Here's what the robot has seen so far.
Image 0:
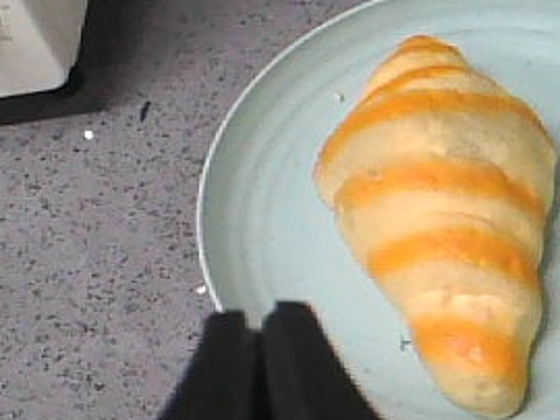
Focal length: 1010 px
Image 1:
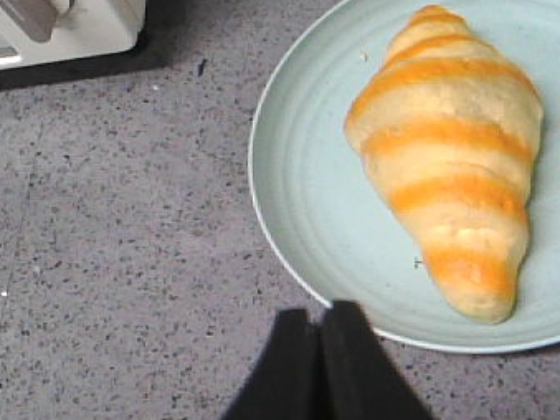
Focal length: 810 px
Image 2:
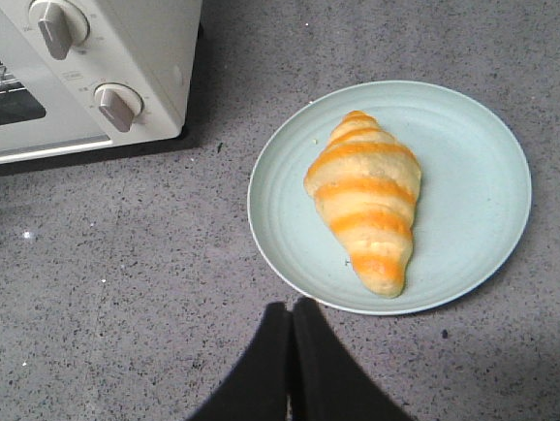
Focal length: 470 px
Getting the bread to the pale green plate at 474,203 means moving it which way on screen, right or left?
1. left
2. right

2

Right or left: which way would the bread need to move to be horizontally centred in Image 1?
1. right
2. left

2

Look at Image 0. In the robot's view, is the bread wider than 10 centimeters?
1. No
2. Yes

1

